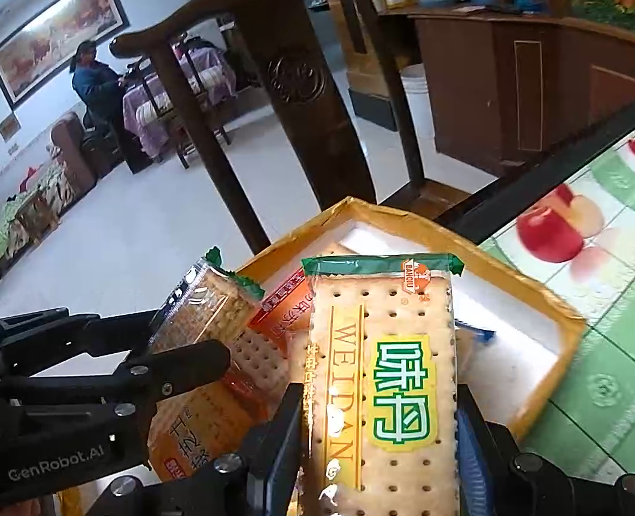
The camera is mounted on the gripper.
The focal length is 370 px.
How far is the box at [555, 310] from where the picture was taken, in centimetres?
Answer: 14.6
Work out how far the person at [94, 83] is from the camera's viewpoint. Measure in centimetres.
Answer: 268.3
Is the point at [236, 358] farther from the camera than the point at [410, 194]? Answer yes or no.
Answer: no
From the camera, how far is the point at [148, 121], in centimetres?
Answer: 242.4
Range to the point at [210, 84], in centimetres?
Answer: 252.7
